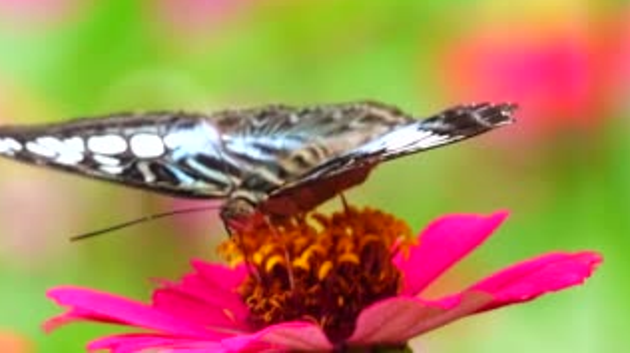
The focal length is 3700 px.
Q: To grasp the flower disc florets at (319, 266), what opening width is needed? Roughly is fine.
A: The flower disc florets at (319, 266) is roughly 2 cm across.
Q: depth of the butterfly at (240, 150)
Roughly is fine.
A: From the viewpoint of this photo, the butterfly at (240, 150) is 42 cm away.
